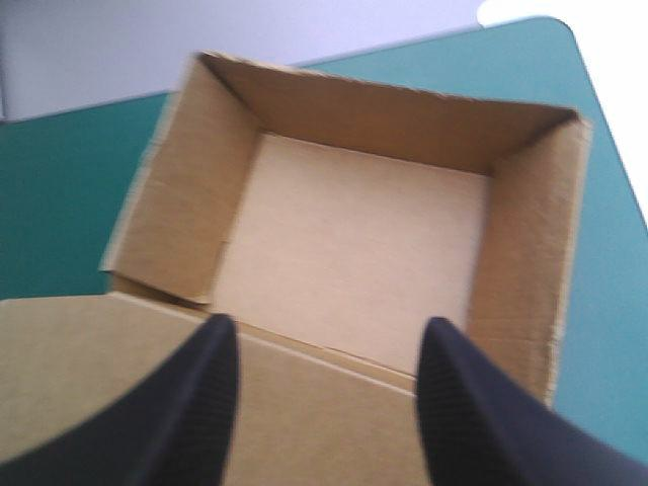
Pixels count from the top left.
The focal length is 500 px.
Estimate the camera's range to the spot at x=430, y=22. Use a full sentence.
The spot at x=430, y=22 appears at a camera distance of 51.1 cm.

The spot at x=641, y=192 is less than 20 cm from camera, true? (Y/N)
N

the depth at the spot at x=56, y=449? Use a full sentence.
The spot at x=56, y=449 is at a depth of 6.6 cm.

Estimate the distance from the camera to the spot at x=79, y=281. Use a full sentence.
The spot at x=79, y=281 lies at roughly 46.9 cm from the camera.

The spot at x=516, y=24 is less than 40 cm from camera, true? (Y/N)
N

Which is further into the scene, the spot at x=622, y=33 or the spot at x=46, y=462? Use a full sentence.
Measured from the camera, the farther of the spot at x=622, y=33 and the spot at x=46, y=462 is the spot at x=622, y=33.

